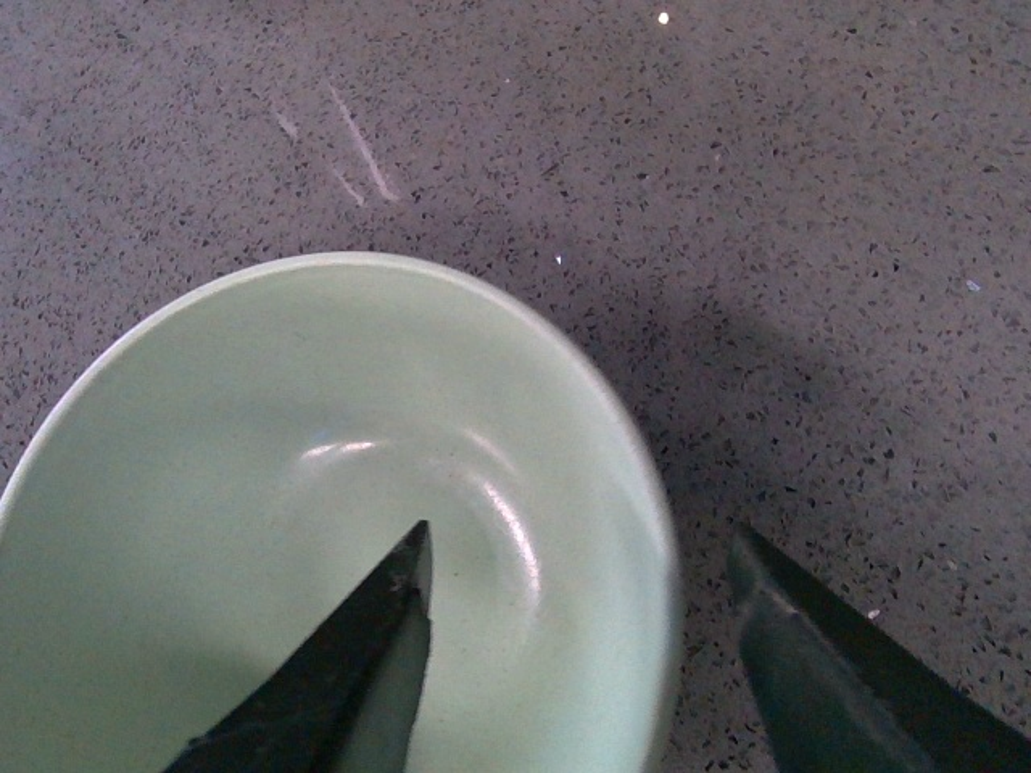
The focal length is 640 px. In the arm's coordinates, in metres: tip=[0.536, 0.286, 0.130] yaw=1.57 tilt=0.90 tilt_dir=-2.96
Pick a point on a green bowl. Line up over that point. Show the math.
Green bowl: pixel (316, 403)
Spot straight below the gripper: (605, 578)
Offset right in the image ≈ -0.068 m
Offset up in the image ≈ 0.039 m
Image right, in the arm's axes = (cos(yaw), sin(yaw)) = (cos(1.57), sin(1.57)) = (0.001, 1.000)
Image up, in the arm's axes = (-sin(yaw), cos(yaw)) = (-1.000, 0.001)
Move = offset right × image right + offset up × image up = -0.068 × (0.001, 1.000) + 0.039 × (-1.000, 0.001) = (-0.039, -0.068) m
Target = tip + move = (0.536, 0.286) + (-0.039, -0.068) = (0.497, 0.218) m
Length of the move = √((-0.039)² + (-0.068)²) = 0.078 m
Lined up before the move (within 0.02 m)? 0.078 ≥ 0.02, so no
